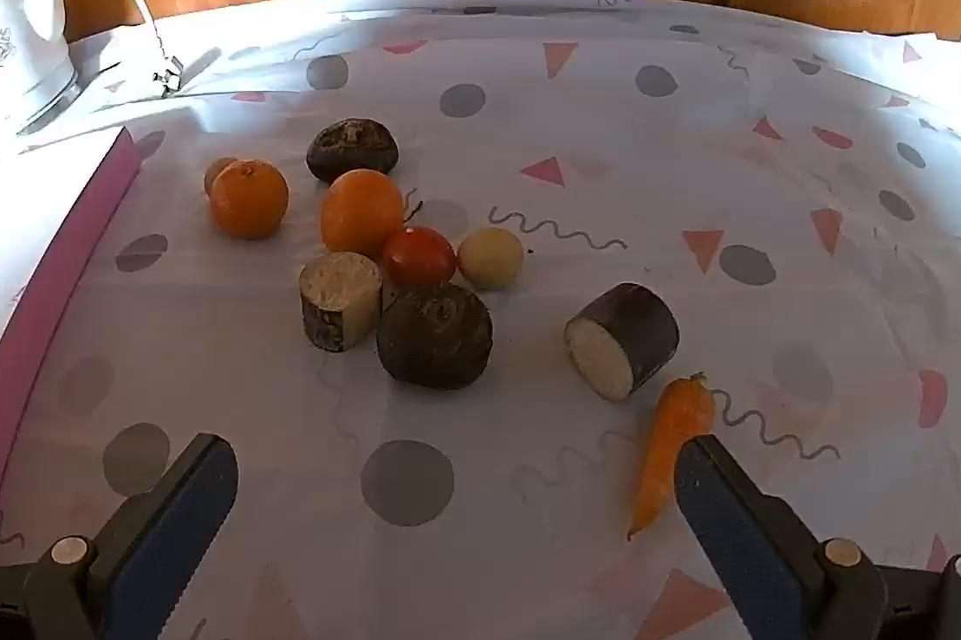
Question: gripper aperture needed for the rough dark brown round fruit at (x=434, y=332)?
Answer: Maybe 4.1 cm.

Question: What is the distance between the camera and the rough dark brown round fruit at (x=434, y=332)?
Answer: Approximately 18.5 cm.

